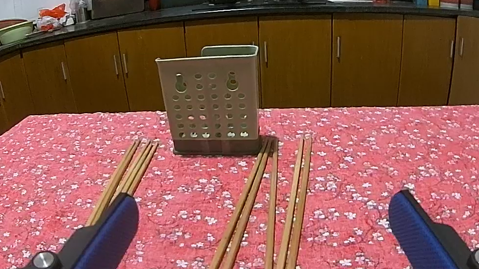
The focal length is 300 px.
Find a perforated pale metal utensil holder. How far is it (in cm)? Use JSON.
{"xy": [210, 94], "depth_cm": 39.2}
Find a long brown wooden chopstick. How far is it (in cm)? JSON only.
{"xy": [265, 144], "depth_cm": 44.4}
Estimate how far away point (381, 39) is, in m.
1.522
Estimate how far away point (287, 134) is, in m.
0.480
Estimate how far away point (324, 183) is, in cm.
35.5
